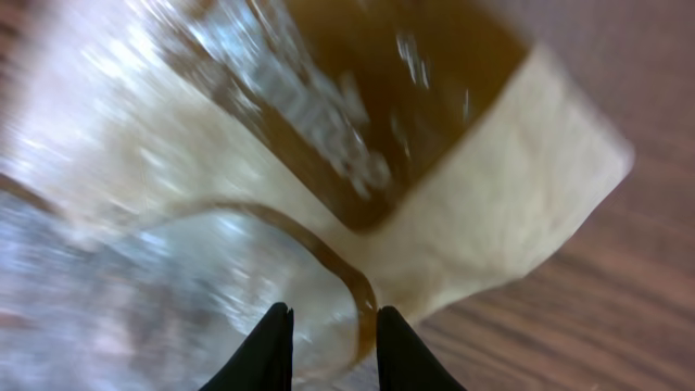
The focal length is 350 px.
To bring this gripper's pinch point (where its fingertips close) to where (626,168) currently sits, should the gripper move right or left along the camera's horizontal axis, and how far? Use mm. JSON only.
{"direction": "right", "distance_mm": 77}

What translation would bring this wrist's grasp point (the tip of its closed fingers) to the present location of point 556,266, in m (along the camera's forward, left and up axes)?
(0.009, -0.063, 0.013)

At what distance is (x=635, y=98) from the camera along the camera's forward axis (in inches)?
3.57

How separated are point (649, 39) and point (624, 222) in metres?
0.048

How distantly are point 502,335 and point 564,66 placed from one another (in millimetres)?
81

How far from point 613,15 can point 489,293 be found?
81 mm

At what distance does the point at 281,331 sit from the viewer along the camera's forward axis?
79 mm

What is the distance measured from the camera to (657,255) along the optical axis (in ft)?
0.328

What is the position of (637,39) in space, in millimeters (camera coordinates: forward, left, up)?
(87, -74, 39)

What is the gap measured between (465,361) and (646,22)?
0.108 m

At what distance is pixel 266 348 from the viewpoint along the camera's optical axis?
0.069 metres

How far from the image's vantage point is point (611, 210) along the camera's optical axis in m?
0.098

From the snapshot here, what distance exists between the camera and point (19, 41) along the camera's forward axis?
0.347 feet

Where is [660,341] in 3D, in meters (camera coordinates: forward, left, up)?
(0.107, -0.097, -0.045)

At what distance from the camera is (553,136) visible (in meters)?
0.093

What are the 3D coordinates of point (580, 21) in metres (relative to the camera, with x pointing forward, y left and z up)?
(0.088, -0.059, 0.043)

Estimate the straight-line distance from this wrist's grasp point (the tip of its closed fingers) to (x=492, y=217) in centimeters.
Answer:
5.1

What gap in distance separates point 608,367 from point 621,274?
0.033 meters

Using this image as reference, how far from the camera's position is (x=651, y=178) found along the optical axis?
95 millimetres

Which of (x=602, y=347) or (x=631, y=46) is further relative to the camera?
(x=602, y=347)

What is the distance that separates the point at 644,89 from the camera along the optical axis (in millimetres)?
90

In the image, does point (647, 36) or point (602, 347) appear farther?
point (602, 347)
